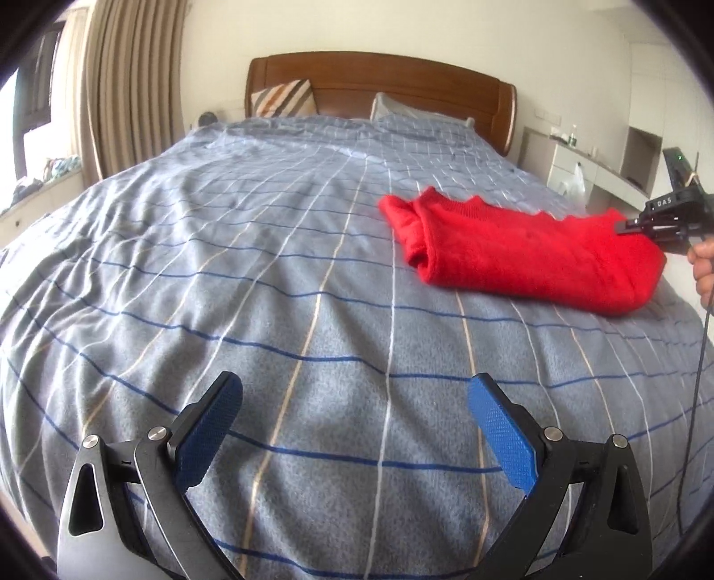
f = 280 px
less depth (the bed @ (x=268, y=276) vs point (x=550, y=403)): point (x=550, y=403)
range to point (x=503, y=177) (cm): 72.7
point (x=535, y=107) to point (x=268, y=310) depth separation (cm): 115.6
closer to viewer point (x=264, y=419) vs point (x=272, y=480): point (x=272, y=480)
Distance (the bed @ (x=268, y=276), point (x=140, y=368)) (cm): 11.1
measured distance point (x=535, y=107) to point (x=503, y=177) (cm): 144.5
